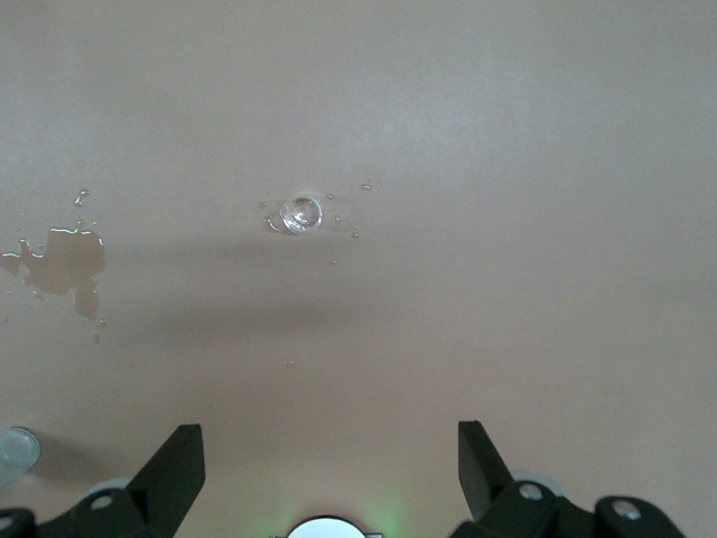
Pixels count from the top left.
In the actual world, the point at (76, 79) is how far from the cup at (301, 214)?
(A) 66 centimeters
(B) 18 centimeters
(C) 34 centimeters
(D) 127 centimeters

C

From this vantage point, how far off is the point at (101, 388)?
(A) 117 centimeters
(B) 66 centimeters
(C) 206 centimeters
(D) 38 centimeters

B

Estimate depth: the cup at (301, 214).
(A) 11 centimeters
(B) 34 centimeters
(C) 19 centimeters
(D) 61 centimeters

D

What is the distance between the camera and the point at (76, 79)?
(A) 57 centimeters
(B) 83 centimeters

A

How far off is the point at (357, 225) from whoever took this picture?
(A) 30 centimeters
(B) 62 centimeters

B

Less than 33 centimeters between the lens and the point at (285, 241)?
(A) Yes
(B) No

B

